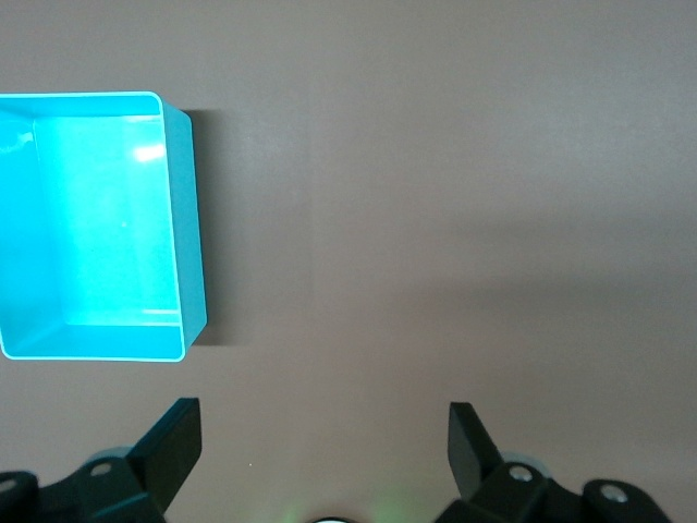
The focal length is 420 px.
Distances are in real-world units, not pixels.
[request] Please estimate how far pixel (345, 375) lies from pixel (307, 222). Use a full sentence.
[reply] The distance from pixel (345, 375) to pixel (307, 222) is 9.2 inches.
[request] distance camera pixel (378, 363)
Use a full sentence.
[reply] The estimated depth of pixel (378, 363) from the camera is 24.7 inches.
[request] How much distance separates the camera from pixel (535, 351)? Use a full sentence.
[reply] From where the picture was taken, pixel (535, 351) is about 24.1 inches away.
